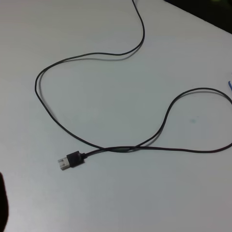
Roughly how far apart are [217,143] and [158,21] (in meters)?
0.248

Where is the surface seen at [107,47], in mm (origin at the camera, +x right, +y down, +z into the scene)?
(-14, -112, 481)

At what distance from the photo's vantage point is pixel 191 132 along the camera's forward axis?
0.387m

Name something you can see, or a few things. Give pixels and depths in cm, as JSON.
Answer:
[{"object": "plug", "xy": [69, 160], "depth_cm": 35.6}]

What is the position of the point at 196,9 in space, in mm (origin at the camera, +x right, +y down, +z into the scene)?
(143, -190, 529)

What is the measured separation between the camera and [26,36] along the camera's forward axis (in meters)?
0.497

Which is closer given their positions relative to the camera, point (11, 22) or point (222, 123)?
point (222, 123)

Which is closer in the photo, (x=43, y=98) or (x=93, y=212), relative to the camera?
(x=93, y=212)

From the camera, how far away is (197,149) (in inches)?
14.69

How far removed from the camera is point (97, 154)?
1.206 ft

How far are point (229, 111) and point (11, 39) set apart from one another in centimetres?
36.2

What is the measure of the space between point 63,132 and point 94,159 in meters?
0.060

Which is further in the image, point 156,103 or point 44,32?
point 44,32

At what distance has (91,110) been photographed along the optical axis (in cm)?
40.8

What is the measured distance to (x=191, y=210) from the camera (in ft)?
1.078

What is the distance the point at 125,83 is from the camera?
0.437m

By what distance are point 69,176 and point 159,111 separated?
0.150 m

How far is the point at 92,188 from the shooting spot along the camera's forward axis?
1.124ft
